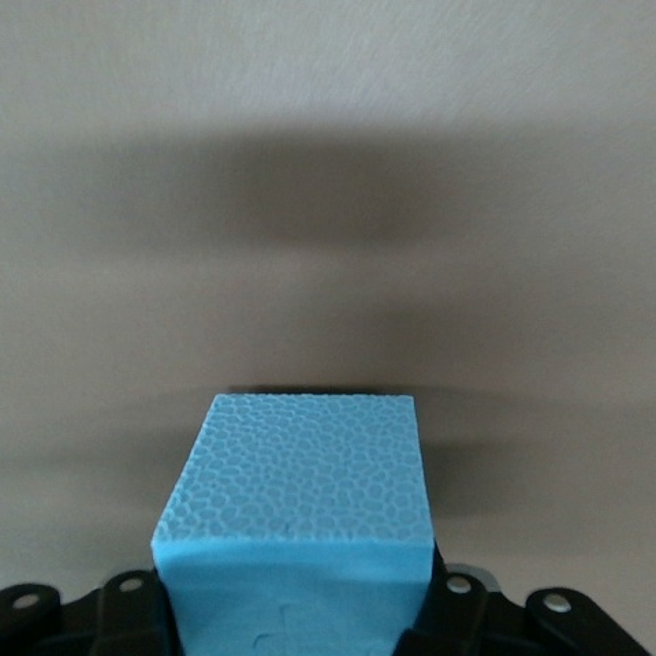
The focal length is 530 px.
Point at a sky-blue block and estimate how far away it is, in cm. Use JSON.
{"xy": [291, 545], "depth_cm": 10.7}
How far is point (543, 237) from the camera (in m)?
0.152
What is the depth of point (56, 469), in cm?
19.0
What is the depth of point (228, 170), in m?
0.147
